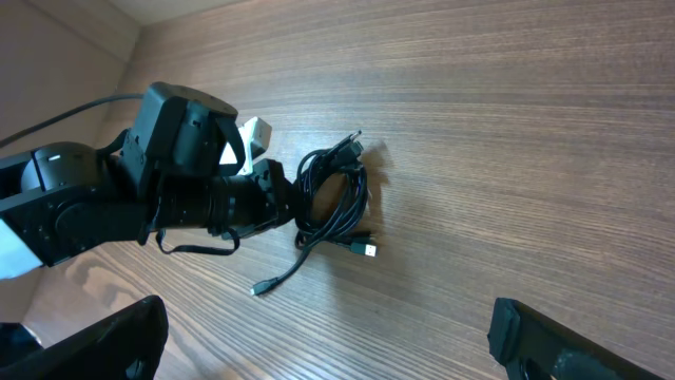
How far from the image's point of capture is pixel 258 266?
47.8cm

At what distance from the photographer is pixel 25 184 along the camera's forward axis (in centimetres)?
23.1

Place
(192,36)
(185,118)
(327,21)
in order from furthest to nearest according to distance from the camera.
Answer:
1. (192,36)
2. (327,21)
3. (185,118)

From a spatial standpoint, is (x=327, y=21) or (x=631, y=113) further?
(x=327, y=21)

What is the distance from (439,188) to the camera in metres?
0.381

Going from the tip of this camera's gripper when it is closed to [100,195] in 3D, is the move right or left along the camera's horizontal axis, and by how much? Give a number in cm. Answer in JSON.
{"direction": "left", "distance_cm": 16.5}

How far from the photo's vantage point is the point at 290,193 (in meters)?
0.403

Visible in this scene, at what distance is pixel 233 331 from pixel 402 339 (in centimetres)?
24.1

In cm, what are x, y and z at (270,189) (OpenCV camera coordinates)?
(-6.6, 0.0, 35.6)

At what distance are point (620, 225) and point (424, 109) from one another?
0.226 m

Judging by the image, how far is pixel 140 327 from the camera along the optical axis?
0.081 meters

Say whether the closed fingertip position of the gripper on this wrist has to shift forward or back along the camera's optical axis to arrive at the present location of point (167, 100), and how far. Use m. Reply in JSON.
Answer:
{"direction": "forward", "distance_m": 0.155}

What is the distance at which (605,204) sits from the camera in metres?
0.301

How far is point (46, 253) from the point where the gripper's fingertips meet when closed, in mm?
240

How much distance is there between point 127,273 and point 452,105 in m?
0.628

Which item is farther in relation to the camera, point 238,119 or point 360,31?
point 238,119

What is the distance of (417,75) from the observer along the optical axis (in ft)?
1.435

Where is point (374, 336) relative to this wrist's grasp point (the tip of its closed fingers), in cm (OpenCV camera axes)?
(4.5, 12.4, 27.5)

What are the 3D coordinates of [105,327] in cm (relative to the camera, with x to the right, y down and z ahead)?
(-4.8, 2.9, 7.1)

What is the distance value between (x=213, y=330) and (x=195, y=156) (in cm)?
31.7

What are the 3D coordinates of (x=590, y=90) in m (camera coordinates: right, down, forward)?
(0.252, -0.097, 0.333)

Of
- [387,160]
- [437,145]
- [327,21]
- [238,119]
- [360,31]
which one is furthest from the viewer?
[238,119]

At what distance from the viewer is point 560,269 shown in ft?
0.998

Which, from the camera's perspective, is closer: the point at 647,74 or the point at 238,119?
the point at 647,74

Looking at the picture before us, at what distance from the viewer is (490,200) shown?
0.351 metres

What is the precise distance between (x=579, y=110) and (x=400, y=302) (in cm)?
26.4
